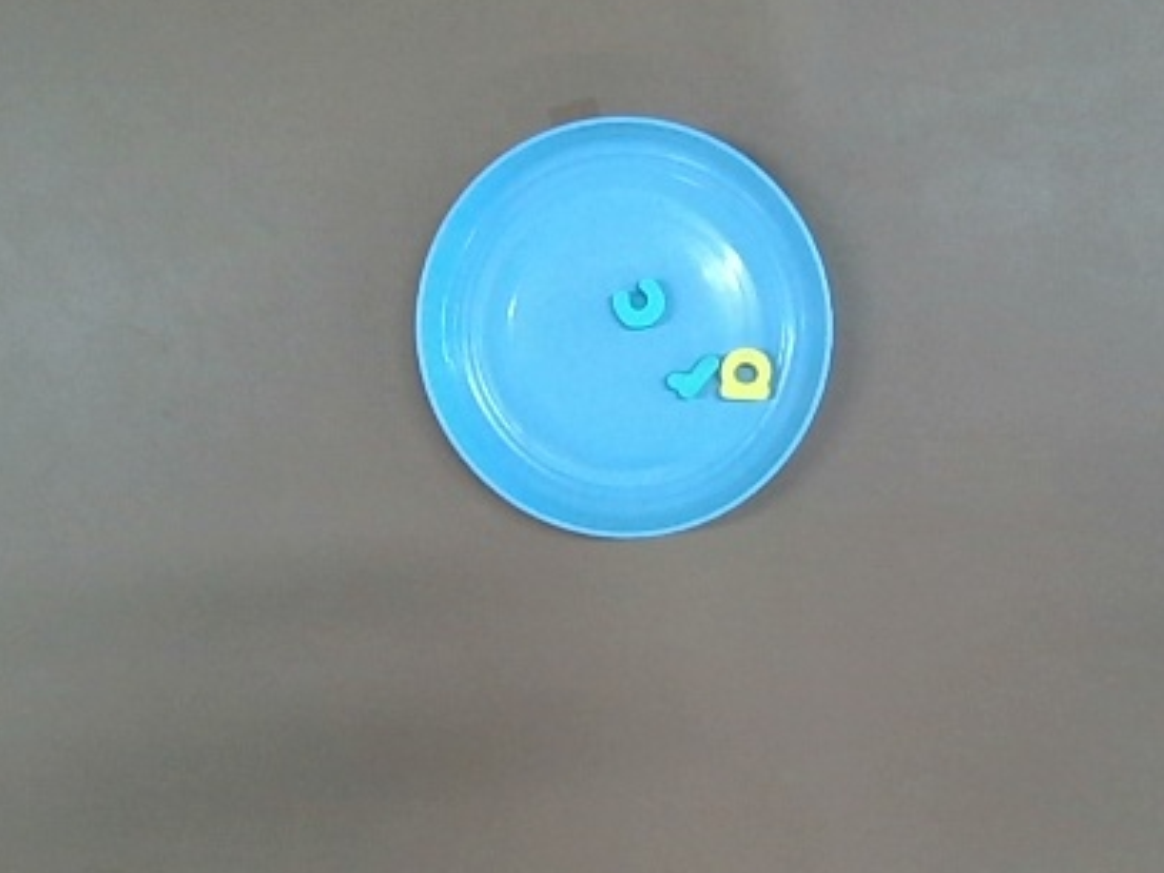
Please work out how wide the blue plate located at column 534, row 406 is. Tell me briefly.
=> I'd say 0.199 meters.
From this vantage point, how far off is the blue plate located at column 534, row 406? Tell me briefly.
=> Depth: 0.551 meters.
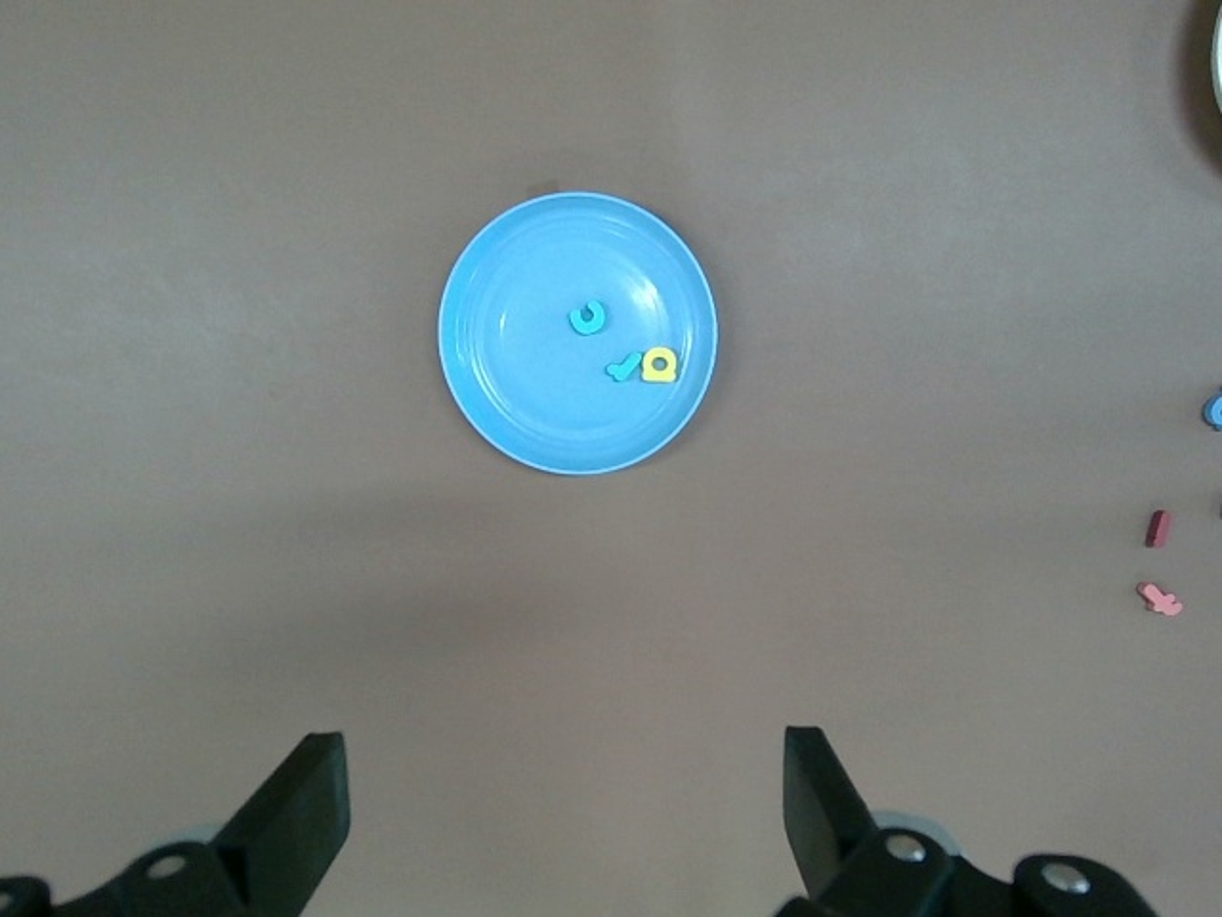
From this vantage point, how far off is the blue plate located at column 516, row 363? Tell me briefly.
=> Depth: 0.548 meters.
